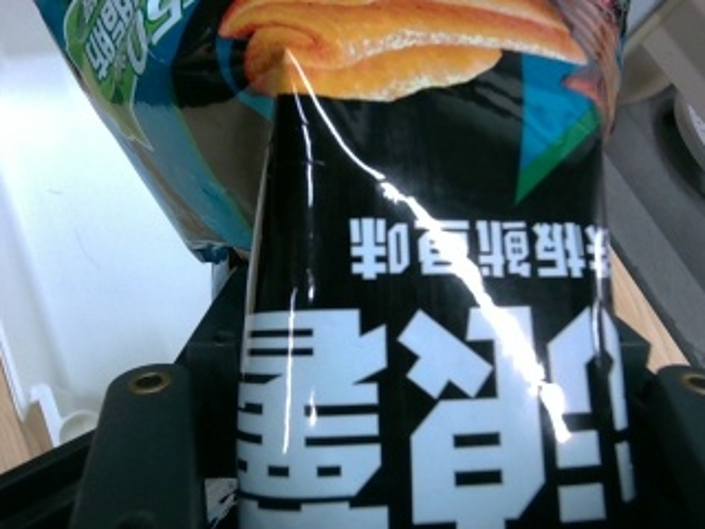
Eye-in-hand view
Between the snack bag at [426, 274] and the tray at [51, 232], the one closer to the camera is the snack bag.
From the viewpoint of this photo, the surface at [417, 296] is six centimetres away.
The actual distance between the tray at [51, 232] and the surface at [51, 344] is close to seven centimetres.
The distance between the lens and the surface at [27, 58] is thirty-three centimetres.
